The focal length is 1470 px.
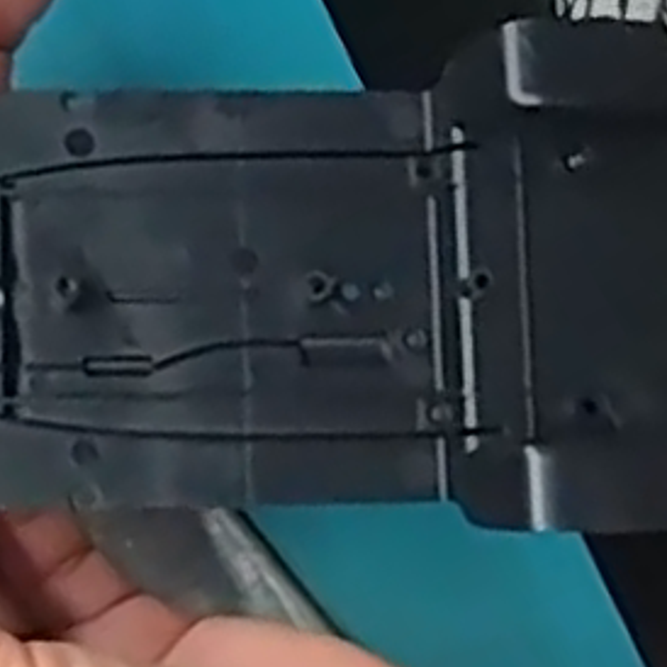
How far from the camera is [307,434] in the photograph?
237 millimetres

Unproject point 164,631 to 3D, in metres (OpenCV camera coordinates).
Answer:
(-0.029, 0.051, 0.246)

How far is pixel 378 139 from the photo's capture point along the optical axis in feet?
0.813

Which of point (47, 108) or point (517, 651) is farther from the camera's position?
point (517, 651)

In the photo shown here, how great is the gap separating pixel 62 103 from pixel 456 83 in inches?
2.55

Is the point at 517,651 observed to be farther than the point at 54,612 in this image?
Yes

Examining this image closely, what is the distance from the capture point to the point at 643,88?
244mm

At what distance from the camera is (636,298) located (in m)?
0.243

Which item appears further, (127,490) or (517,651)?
(517,651)

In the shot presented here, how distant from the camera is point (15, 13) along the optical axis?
28.2 cm

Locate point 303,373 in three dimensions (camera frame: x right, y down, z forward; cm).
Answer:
(-0.5, 0.7, 23.8)

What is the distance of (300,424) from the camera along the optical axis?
237 mm

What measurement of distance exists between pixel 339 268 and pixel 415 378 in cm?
2.2

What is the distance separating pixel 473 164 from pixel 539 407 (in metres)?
0.041

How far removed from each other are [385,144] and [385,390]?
4.1 centimetres

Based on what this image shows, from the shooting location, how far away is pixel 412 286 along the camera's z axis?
24.4 cm

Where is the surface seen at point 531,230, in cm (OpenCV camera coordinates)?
(3.2, -1.7, 24.3)

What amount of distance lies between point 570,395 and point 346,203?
48 mm

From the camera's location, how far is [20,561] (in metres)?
0.249

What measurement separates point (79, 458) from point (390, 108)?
7.8cm

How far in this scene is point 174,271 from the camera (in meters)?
0.239
